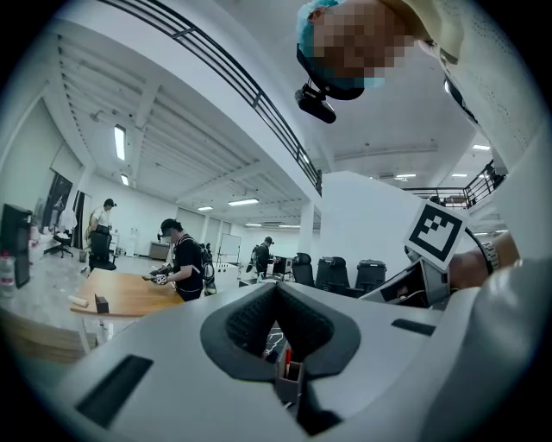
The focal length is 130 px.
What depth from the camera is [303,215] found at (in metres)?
3.217

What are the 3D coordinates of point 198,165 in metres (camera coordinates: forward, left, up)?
(2.582, 1.738, 1.233)

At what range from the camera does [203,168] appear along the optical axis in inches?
107.04

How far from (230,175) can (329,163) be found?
4728 mm

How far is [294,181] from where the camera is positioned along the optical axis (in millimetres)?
2427

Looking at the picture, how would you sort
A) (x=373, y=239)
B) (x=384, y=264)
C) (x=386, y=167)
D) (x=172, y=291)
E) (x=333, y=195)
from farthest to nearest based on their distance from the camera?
1. (x=386, y=167)
2. (x=333, y=195)
3. (x=373, y=239)
4. (x=384, y=264)
5. (x=172, y=291)

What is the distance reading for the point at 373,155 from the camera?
5266 mm

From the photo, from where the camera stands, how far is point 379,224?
301.3 centimetres

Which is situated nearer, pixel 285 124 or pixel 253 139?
pixel 253 139

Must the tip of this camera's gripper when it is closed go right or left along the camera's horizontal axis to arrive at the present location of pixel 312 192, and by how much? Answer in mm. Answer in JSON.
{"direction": "right", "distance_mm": 953}

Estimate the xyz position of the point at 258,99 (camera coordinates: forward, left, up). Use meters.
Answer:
(1.759, 0.296, 2.059)

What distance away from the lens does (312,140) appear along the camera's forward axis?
14.431ft

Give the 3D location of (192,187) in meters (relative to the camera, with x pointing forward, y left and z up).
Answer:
(3.910, 2.795, 1.078)

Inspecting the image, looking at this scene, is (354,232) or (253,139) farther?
(354,232)

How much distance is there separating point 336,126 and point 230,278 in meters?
7.086

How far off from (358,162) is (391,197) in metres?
4.172

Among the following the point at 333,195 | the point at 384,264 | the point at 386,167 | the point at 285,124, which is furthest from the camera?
the point at 386,167

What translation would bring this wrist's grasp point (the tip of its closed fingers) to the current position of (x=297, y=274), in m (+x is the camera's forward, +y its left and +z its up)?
(1.537, -0.279, -0.685)

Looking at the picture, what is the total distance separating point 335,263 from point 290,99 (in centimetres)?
435.9

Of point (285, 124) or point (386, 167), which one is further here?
point (386, 167)

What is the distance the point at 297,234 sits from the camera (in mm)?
6361

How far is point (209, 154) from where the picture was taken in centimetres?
218.6

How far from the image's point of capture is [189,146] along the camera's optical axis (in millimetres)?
1954

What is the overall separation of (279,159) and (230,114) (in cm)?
99.3

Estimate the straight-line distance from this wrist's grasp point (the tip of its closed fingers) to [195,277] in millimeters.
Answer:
1588

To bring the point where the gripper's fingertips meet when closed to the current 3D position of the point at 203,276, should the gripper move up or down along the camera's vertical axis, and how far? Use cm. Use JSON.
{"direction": "down", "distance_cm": 62.7}

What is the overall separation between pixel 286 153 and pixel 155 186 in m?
5.033
